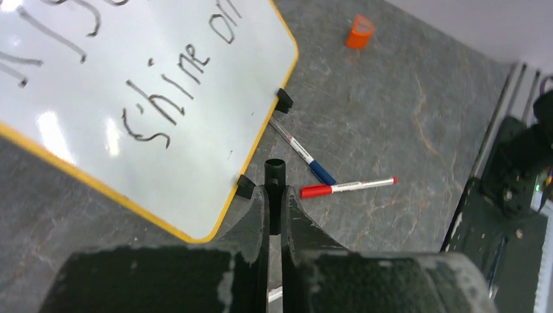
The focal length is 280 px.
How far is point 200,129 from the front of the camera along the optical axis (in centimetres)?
29.8

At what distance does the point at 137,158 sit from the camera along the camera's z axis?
24.3cm

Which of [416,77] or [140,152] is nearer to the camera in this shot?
[140,152]

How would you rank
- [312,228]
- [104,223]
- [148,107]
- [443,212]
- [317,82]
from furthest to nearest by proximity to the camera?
[317,82]
[443,212]
[104,223]
[148,107]
[312,228]

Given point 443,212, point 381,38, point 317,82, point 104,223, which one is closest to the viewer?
point 104,223

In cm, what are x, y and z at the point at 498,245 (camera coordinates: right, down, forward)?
(28.9, 11.7, 37.1)

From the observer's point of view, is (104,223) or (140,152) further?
(104,223)

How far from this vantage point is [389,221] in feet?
1.197

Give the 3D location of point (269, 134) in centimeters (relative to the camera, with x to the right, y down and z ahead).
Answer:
(-1.7, -3.4, 40.4)

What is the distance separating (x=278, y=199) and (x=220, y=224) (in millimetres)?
211

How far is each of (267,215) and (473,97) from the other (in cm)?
57.1

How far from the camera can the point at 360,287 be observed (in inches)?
1.26

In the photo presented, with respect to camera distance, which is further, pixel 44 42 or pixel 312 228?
pixel 44 42

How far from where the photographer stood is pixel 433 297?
3.1 centimetres

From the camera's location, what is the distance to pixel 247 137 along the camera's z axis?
13.90 inches

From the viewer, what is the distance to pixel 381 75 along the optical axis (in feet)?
1.680

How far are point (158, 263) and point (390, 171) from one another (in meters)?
0.411

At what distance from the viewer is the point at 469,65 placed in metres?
0.578

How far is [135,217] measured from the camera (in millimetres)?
316

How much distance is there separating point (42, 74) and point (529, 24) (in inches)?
31.25

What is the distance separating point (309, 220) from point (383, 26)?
61.8 cm

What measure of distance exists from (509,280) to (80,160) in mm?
479

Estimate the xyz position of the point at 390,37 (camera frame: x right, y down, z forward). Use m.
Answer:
(0.225, -0.248, 0.579)
